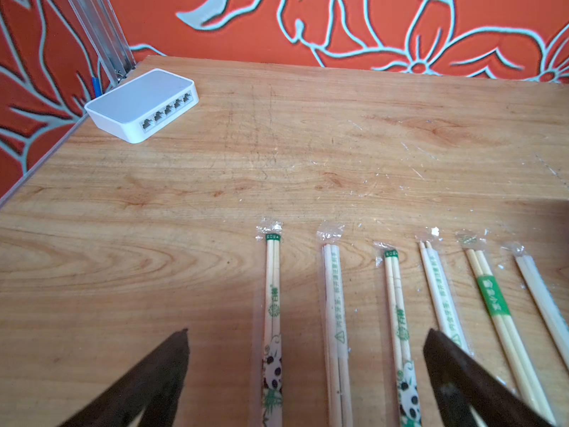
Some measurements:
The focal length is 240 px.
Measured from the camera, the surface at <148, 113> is 10.9 inches away.
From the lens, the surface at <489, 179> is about 9.3 inches away.
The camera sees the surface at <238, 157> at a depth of 10.3 inches.
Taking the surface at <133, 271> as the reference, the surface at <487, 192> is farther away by 1.4 inches.
